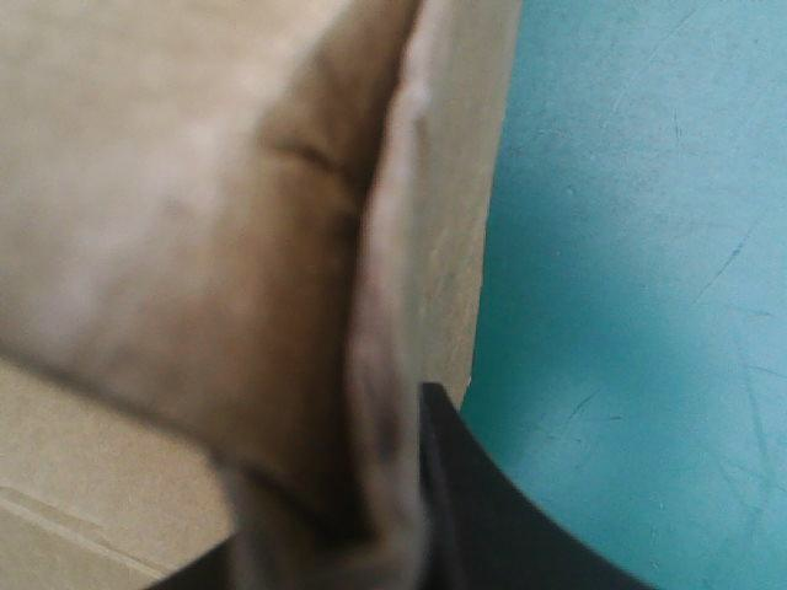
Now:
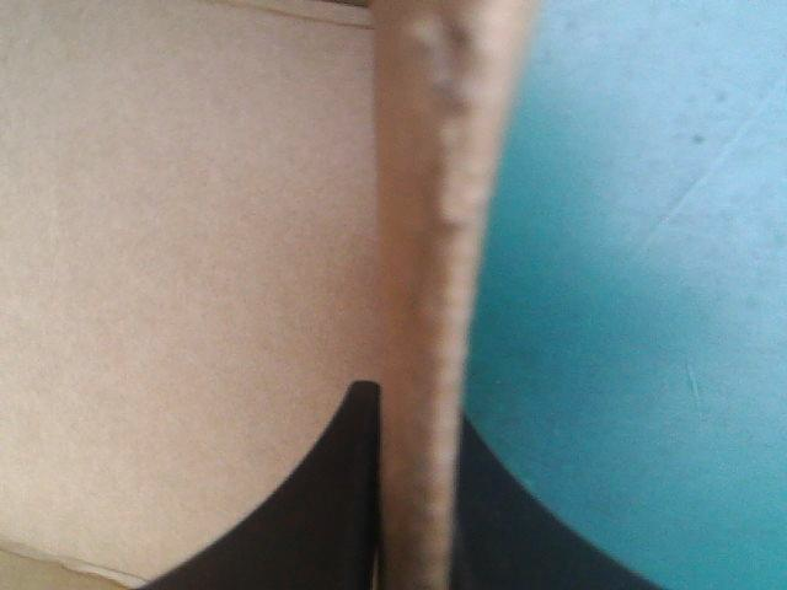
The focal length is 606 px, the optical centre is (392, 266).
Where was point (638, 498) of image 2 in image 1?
[635, 202]
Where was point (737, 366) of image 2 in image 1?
[702, 117]
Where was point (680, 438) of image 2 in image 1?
[665, 162]
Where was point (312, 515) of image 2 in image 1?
on the gripper
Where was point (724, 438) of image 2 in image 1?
[691, 162]
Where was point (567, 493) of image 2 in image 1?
[592, 199]
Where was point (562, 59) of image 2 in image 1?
out of view
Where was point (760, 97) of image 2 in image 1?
out of view
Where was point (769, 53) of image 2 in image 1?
out of view
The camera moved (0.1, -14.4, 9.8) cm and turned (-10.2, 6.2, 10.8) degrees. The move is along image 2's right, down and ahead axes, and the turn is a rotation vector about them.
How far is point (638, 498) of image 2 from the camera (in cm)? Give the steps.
Same point in image 1: (635, 202)
Lens distortion: small
Without the rotation = (635, 202) rotated by (10.2, -6.2, -10.8) degrees = (544, 55)
Parallax in y = 55 - 498 = -443 px
Pixels from centre = 55 - 266 = -211 px
Depth = (focal length * move down - pixels from centre * move ahead) / parallax = (606 * (-14.4) - (-211) * 9.8) / (-443) = (-8726.4 - (-2067.8)) / (-443) = -6658.6 / (-443) = 15.0 cm
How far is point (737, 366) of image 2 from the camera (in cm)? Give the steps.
Same point in image 1: (702, 117)
Lens distortion: small
Without the rotation = (702, 117) rotated by (10.2, -6.2, -10.8) degrees = (598, -46)
Parallax in y = -46 - 366 = -412 px
Pixels from centre = -46 - 266 = -312 px
Depth = (focal length * move down - pixels from centre * move ahead) / parallax = (606 * (-14.4) - (-312) * 9.8) / (-412) = (-8726.4 - (-3057.6)) / (-412) = -5668.8 / (-412) = 13.8 cm
